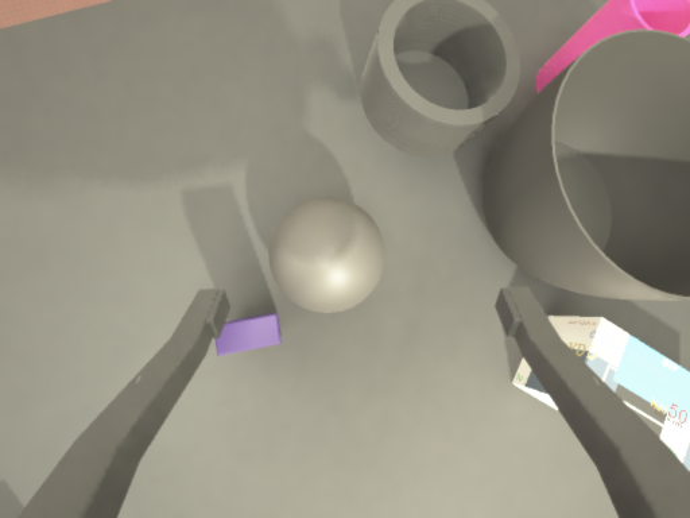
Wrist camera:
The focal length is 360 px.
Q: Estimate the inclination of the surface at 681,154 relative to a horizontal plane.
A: Roughly 81 deg
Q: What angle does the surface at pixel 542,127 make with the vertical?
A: Roughly 1 deg
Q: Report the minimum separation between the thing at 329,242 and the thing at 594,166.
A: Roughly 3.1in
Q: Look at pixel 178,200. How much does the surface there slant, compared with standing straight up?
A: Roughly 90 deg
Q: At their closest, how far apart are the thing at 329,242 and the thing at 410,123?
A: Roughly 2.7in
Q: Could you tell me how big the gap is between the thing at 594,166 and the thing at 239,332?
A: Roughly 5.7in
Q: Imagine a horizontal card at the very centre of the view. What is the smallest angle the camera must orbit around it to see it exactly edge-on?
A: Roughly 77 deg
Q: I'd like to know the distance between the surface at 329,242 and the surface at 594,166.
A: Roughly 9.5in
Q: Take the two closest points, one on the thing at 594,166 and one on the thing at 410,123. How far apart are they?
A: Roughly 0.4in
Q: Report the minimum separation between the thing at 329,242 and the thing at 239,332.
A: Roughly 0.4in
